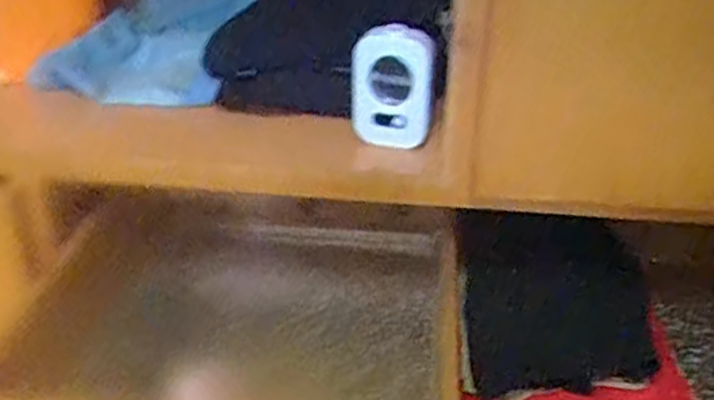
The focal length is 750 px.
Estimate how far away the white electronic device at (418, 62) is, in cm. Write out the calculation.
Edges: (392, 23), (392, 148)
Actual size ≈ 11.4 cm
Size in the image = 148 - 23 = 125 px
Depth = focal length * actual size / size in the image = 750 * 11.4 / 125 = 68.4 cm
